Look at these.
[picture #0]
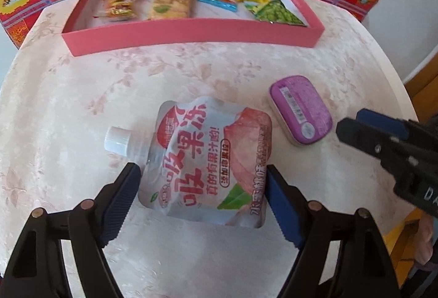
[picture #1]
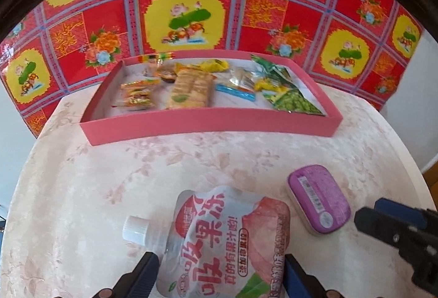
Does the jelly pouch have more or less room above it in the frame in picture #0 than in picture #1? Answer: less
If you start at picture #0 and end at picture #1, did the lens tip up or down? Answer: up
